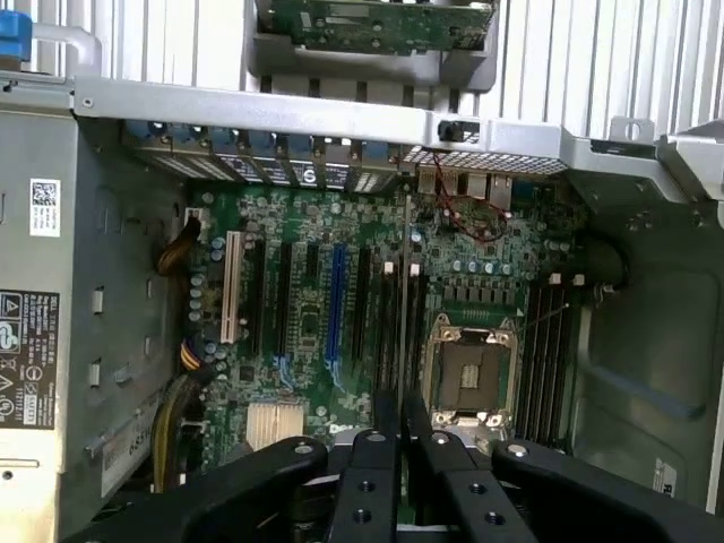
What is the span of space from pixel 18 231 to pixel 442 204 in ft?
0.90

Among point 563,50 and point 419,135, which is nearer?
point 419,135

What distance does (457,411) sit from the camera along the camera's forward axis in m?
0.37

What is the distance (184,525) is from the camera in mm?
74

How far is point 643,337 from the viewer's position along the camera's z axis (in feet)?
1.00

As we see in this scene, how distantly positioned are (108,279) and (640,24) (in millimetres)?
467

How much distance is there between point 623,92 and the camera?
388mm

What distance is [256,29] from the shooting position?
1.055ft

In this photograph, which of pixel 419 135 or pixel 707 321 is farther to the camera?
pixel 707 321

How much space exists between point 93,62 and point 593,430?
0.42 meters

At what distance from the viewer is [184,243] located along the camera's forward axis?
28.4cm

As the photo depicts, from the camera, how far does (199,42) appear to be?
1.167 ft

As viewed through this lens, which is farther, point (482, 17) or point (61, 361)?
point (482, 17)

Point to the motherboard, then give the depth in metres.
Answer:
[306, 341], 0.357 metres

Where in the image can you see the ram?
[403,328]

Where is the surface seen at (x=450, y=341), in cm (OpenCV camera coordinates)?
(7.4, 5.3, 36.7)

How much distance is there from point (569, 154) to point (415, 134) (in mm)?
82

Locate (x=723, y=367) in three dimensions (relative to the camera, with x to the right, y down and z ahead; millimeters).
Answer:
(195, 49, 236)

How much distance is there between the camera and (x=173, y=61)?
0.35 meters

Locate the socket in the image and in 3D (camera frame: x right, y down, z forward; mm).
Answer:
(471, 379), at (92, 86, 371)
